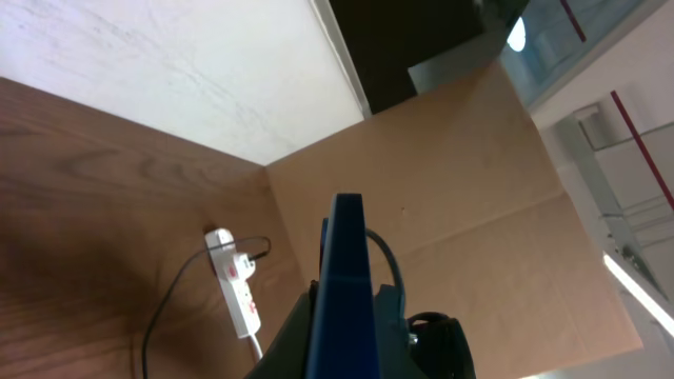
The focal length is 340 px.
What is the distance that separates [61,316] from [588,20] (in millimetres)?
3172

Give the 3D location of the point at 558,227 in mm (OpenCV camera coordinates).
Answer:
(561, 97, 871)

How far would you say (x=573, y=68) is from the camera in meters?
2.14

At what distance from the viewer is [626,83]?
7.894 feet

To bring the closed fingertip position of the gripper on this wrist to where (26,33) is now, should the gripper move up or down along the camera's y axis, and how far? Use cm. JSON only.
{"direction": "up", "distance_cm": 19.9}

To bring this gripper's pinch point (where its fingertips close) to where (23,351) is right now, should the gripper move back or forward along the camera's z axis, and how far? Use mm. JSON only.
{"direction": "forward", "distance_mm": 217}

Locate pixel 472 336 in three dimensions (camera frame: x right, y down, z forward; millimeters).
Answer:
(354, 392, 910)

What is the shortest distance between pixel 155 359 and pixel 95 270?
0.457ft

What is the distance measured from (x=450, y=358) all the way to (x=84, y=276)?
0.41 meters

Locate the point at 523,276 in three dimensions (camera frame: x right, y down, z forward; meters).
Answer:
(0.481, 0.226, 0.888)

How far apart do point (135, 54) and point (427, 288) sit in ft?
2.80

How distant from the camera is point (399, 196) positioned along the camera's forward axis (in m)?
0.99

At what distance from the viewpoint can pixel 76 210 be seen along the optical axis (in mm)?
416

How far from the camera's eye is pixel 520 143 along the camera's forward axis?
2.969 feet

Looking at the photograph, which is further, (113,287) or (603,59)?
(603,59)

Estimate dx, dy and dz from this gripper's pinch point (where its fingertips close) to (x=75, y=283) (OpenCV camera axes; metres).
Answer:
(-0.296, 0.072, 0.285)

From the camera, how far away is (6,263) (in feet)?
1.07

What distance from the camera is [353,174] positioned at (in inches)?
40.70

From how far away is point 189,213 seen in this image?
636 mm

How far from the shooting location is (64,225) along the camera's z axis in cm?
39.5

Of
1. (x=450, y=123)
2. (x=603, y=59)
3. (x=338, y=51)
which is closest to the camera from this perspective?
(x=338, y=51)

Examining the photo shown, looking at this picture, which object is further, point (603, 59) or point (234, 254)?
point (603, 59)

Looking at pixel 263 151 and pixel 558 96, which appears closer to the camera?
pixel 263 151

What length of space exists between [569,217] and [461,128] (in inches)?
13.93

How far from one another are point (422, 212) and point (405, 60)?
0.41m

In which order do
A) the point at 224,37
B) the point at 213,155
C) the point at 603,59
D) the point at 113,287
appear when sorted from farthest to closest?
the point at 603,59, the point at 213,155, the point at 224,37, the point at 113,287

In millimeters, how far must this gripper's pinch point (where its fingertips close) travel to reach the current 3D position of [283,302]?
826
